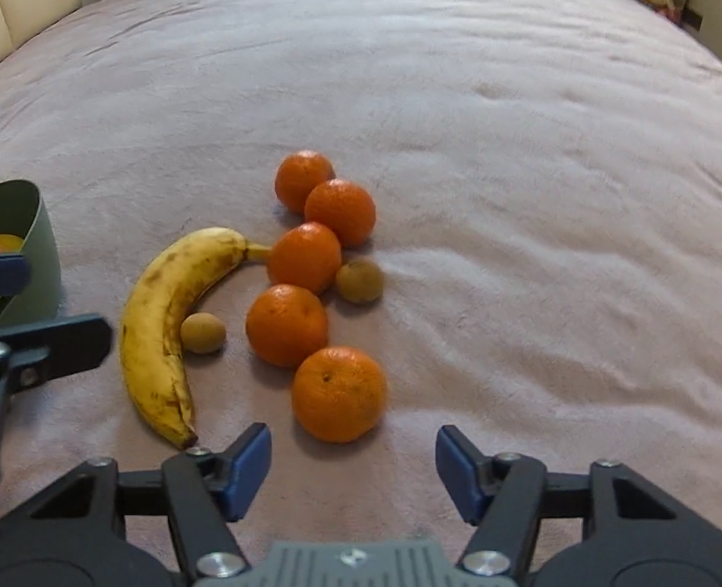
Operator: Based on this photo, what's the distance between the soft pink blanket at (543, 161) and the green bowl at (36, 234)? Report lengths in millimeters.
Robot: Roughly 390 millimeters.
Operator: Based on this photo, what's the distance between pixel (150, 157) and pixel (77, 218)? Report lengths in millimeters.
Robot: Roughly 98 millimeters.
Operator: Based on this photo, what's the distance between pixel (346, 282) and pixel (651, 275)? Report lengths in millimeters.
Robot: Roughly 215 millimeters.
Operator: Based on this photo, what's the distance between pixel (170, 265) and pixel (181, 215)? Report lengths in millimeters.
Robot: Roughly 94 millimeters.
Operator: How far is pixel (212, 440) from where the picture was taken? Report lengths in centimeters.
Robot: Roughly 22.3 centimeters.
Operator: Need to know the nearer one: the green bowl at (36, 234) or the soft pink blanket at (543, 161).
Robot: The green bowl.
